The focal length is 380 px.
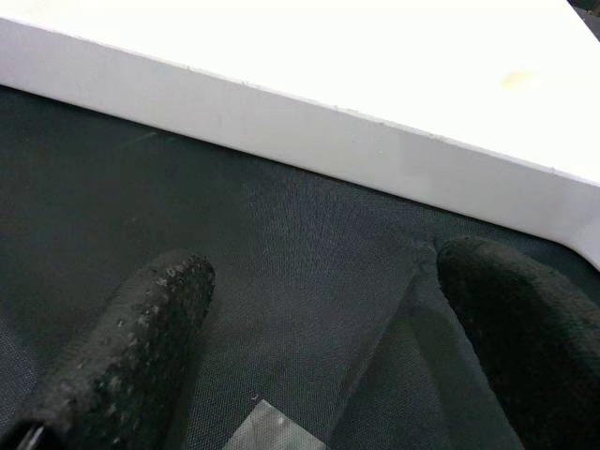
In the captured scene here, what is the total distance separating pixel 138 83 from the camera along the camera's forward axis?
0.14m

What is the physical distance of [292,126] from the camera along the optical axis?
14.3cm

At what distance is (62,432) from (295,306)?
0.249 feet

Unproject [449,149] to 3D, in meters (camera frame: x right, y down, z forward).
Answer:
(0.052, -0.027, 0.132)

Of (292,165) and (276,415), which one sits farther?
(292,165)

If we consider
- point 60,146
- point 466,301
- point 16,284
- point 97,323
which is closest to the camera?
point 97,323

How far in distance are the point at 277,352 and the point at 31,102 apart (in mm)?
140

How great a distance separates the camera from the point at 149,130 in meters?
0.15

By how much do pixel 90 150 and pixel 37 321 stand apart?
69mm

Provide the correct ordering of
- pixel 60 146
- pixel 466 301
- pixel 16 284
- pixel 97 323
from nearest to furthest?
pixel 97 323 → pixel 466 301 → pixel 16 284 → pixel 60 146

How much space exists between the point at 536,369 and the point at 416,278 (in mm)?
69

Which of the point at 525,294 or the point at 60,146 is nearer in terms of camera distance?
the point at 525,294

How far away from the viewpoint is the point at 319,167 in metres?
0.15

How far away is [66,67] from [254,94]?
76 mm

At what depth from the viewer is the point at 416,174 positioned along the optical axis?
145 millimetres

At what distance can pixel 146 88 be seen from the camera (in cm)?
14.5

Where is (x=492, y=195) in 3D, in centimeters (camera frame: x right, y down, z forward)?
(7.2, -1.1, 14.2)

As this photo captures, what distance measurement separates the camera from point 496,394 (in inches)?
2.93

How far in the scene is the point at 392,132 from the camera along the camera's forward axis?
13.4cm

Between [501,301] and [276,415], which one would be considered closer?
[501,301]

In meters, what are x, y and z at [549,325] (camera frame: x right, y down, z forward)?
(0.042, 0.017, 0.063)

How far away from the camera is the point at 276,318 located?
4.52 inches

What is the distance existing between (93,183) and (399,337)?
11.8 cm
